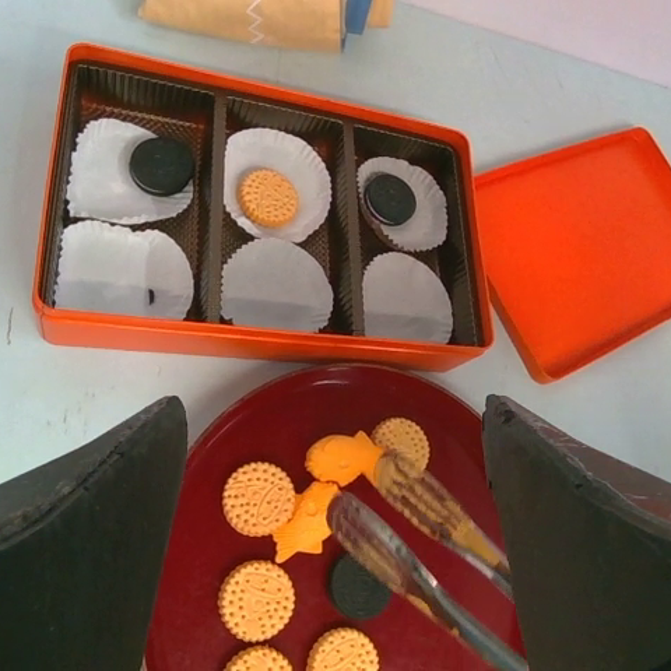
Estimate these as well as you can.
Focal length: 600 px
For the dark red plate at [334, 399] and the black cookie at [161, 157], the object farther from the fingertips of the gripper is the black cookie.
Toward the black cookie at [161, 157], the tan cookie at [256, 597] must move in the image in this vertical direction: up.
Looking at the gripper, you'd find the tan cookie at [256, 597] off to the left in this shot.
